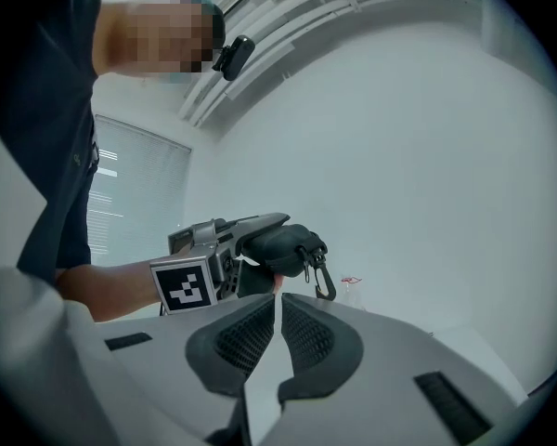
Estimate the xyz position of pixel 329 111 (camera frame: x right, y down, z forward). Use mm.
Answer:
(293, -651, 661)

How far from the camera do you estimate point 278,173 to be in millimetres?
819

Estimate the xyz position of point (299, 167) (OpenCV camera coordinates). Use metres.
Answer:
(0.113, -0.300, 0.727)

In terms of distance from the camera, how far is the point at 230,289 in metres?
0.148

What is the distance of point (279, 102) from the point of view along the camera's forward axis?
0.963m

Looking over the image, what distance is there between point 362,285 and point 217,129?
2274 millimetres

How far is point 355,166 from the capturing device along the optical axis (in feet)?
1.784

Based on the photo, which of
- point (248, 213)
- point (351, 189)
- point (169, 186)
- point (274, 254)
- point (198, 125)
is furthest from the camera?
point (198, 125)

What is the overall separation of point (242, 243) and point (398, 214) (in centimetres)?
54.4

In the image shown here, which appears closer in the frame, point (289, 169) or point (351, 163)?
point (351, 163)

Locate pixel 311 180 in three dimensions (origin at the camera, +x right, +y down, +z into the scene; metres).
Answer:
(0.163, -0.210, 0.667)

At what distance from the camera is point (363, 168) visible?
52.1 cm

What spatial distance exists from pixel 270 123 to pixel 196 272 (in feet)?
3.950

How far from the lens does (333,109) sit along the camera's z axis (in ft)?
2.108

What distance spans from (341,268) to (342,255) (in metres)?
0.052

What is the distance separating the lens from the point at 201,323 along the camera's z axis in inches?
2.23

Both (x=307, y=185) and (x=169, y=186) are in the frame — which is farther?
(x=169, y=186)

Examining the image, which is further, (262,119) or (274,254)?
(262,119)

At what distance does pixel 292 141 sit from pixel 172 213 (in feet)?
3.736

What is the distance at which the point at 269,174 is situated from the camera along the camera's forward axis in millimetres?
861

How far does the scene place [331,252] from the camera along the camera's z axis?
551mm

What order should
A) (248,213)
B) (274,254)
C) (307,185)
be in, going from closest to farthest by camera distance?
(274,254) → (307,185) → (248,213)

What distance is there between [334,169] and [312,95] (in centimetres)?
65.8
